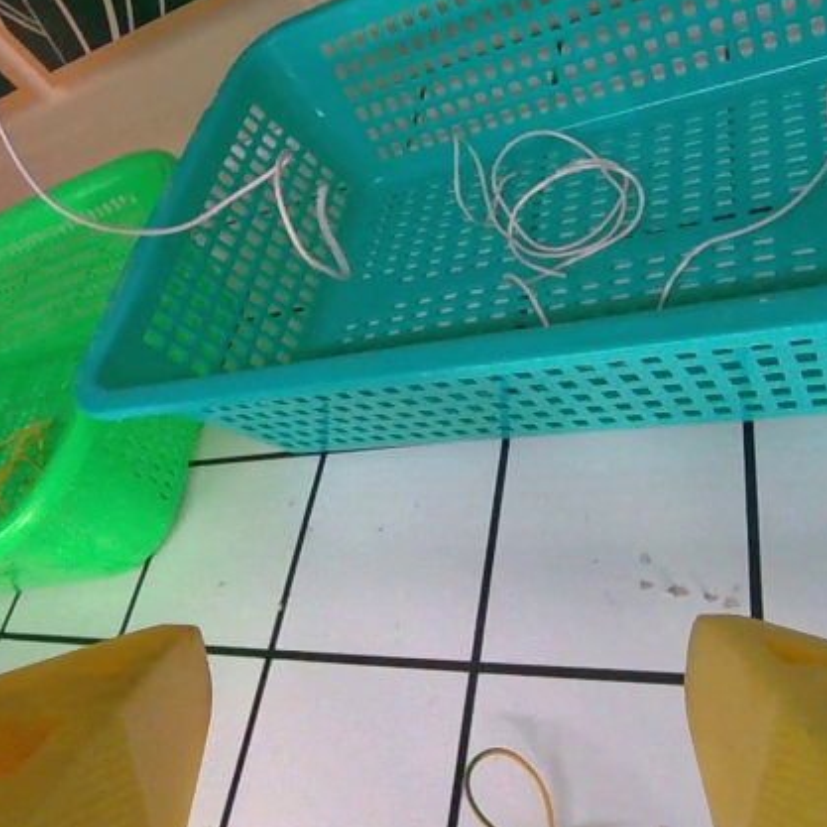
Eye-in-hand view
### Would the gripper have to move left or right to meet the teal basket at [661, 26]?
right

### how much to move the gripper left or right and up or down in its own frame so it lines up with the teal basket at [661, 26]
right: 11.1 centimeters and up: 5.4 centimeters

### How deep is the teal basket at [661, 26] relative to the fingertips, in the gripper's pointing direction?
34.7 centimeters

